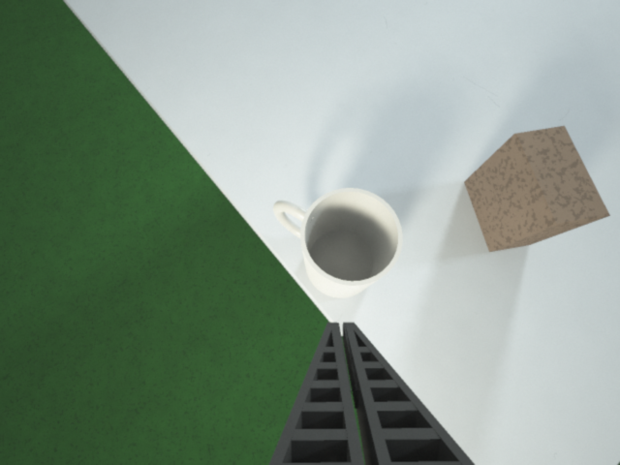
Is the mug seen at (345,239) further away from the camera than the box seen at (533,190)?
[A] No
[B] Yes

B

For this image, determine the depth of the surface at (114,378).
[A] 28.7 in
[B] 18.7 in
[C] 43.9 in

C

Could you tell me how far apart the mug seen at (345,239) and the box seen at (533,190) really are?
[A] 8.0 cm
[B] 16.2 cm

B

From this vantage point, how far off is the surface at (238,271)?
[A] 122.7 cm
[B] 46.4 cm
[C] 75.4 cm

A

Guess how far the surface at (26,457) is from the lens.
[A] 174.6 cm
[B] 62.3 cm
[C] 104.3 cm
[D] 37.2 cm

C

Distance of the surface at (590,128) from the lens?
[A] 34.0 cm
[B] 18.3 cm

A

